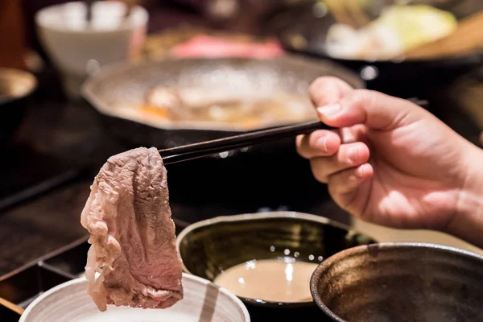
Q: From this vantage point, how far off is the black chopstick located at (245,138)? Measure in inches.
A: 28.3 inches.
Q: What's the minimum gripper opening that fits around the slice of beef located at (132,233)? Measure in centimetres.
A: 5.8 centimetres.
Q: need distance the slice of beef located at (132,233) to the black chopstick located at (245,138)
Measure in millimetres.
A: 119 millimetres.
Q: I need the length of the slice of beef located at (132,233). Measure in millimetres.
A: 107 millimetres.
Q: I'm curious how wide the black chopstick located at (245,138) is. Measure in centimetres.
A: 0.9 centimetres.
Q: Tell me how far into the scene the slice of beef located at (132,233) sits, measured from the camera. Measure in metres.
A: 0.662 metres.
